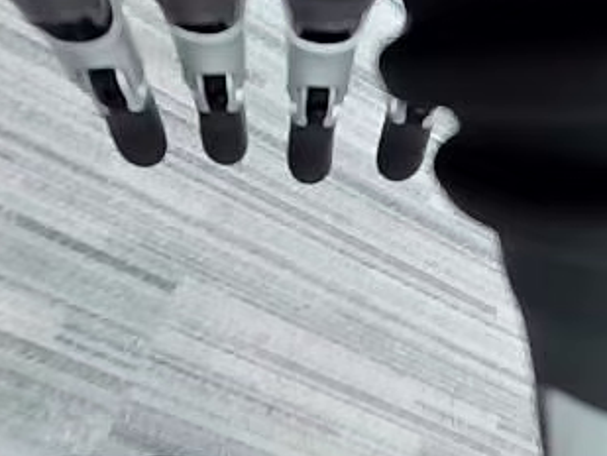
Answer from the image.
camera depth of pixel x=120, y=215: 55cm.
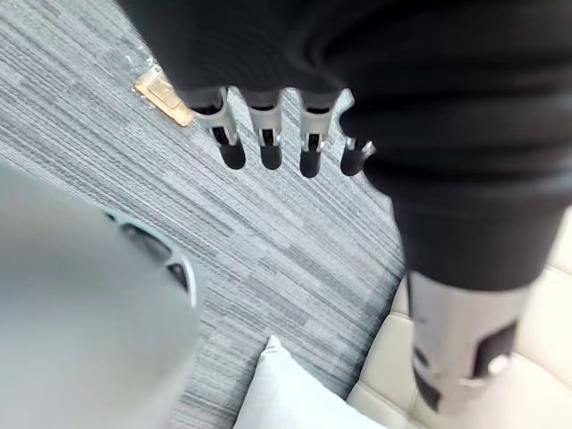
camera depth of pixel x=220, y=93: 12cm.
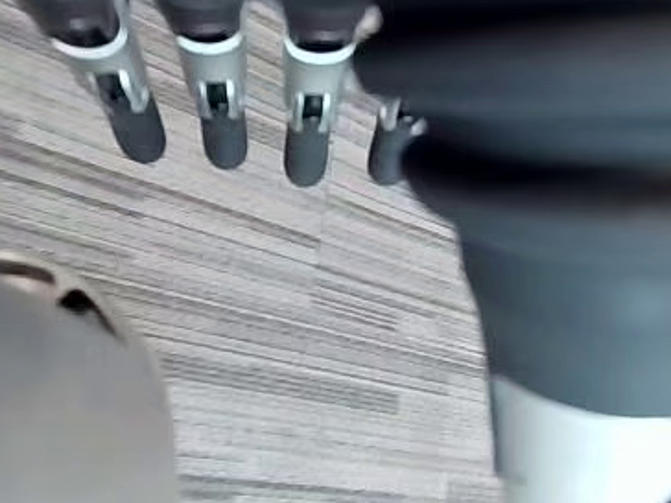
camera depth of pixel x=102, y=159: 51cm.
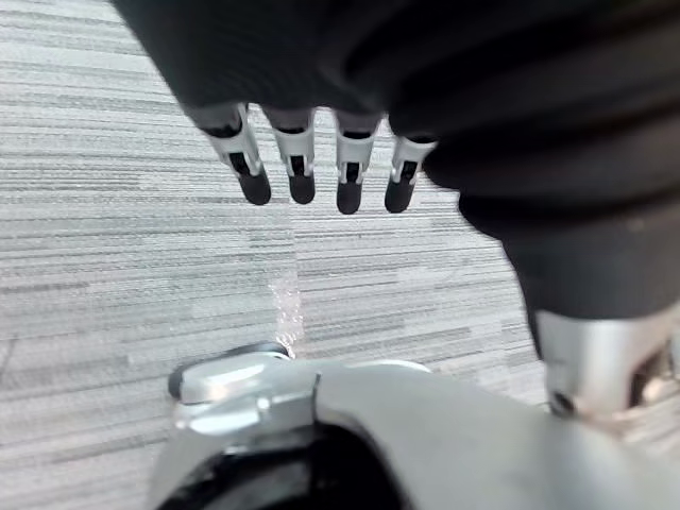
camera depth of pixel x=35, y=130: 47cm.
